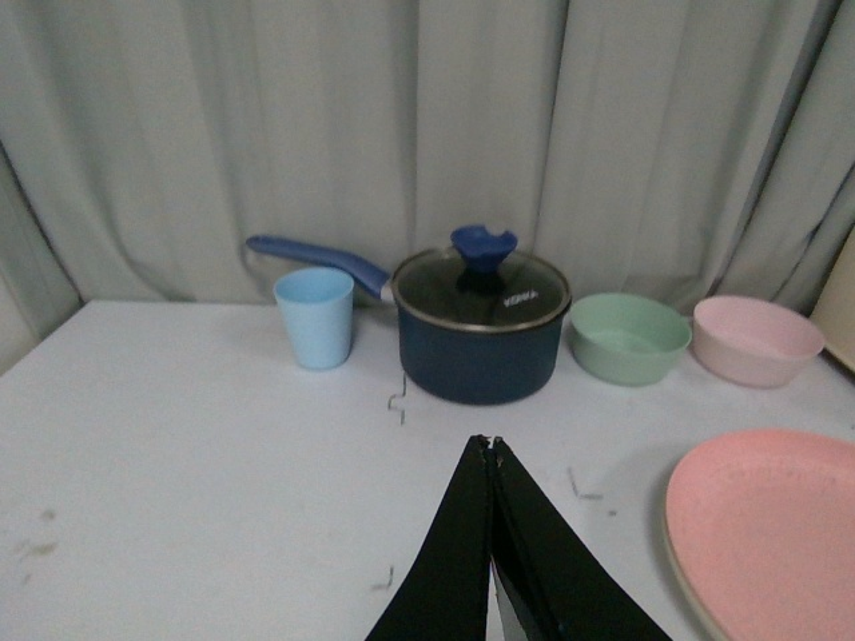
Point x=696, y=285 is 50 mm above the table.
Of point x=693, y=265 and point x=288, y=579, point x=288, y=579 is lower.
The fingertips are 257 mm off the table.
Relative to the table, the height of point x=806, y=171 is 185 mm.
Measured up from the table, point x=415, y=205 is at 139 mm.
